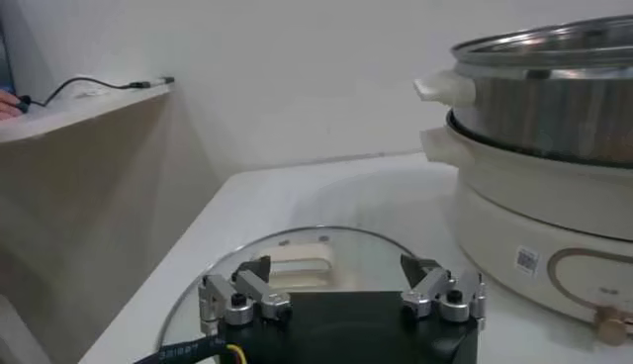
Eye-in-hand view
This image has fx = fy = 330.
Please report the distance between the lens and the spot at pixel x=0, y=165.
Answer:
81.0cm.
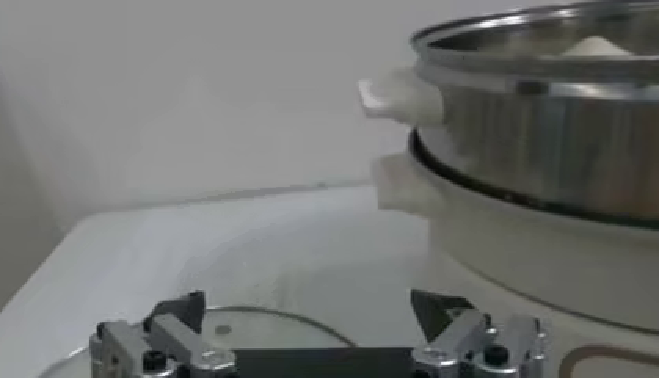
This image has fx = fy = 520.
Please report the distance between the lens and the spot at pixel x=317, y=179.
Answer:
70.1cm.
